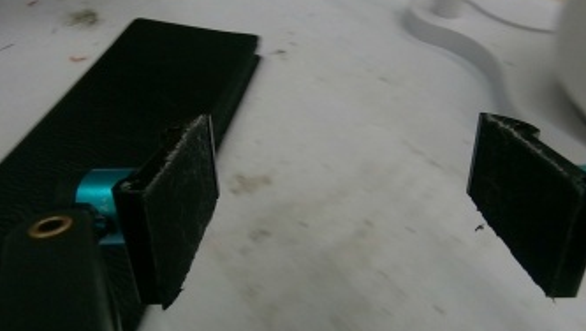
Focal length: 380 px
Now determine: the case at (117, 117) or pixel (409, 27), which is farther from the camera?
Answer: My answer is pixel (409, 27).
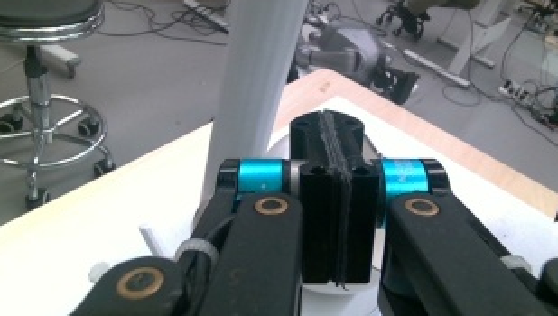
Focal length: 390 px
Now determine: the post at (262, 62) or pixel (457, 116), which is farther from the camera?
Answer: My answer is pixel (457, 116).
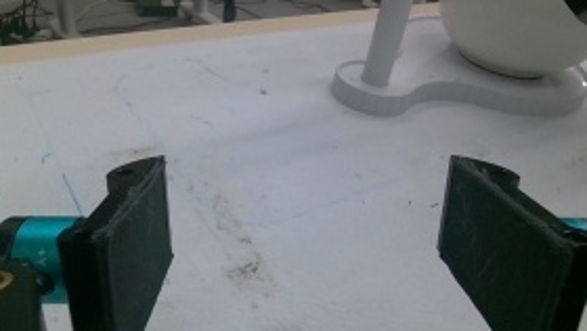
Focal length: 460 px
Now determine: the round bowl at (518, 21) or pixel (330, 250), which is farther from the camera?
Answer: My answer is the round bowl at (518, 21).
